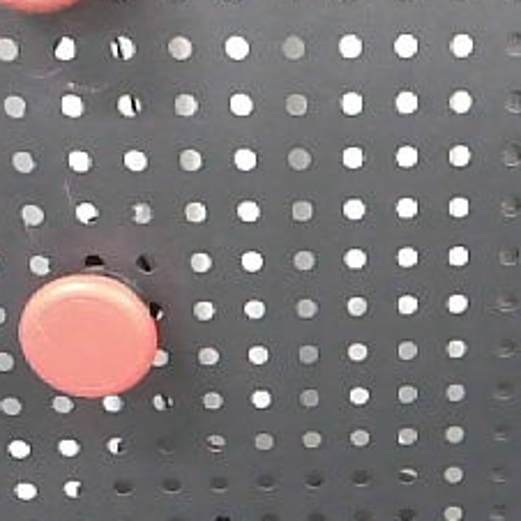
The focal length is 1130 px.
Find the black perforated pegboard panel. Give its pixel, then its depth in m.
(448, 201), 0.342 m
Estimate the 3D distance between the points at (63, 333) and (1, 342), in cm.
3.8
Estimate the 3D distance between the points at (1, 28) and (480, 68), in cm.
13.4
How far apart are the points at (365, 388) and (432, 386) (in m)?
0.022
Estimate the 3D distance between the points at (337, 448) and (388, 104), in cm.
11.4
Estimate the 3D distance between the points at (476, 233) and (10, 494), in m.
0.176
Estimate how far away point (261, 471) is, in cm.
38.0
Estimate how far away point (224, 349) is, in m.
0.358
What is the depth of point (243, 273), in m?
0.348
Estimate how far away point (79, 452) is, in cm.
37.2
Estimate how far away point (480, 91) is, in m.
0.328
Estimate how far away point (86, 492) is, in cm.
37.8
